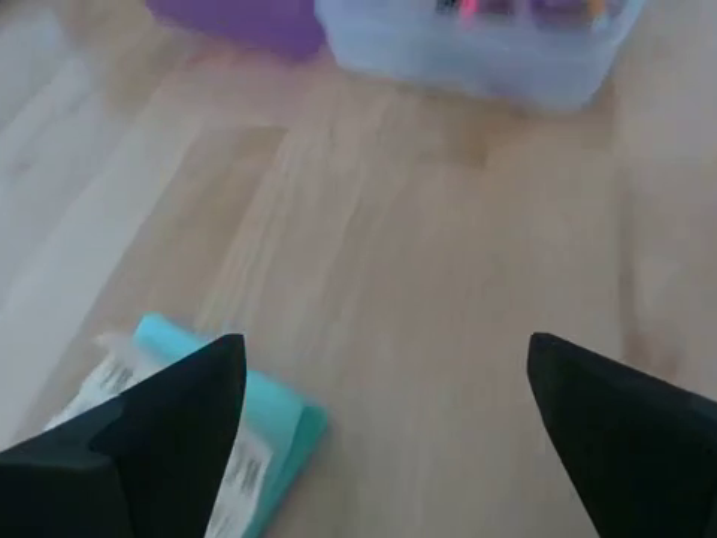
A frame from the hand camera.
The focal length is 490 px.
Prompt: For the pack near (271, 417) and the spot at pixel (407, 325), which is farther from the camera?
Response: the spot at pixel (407, 325)

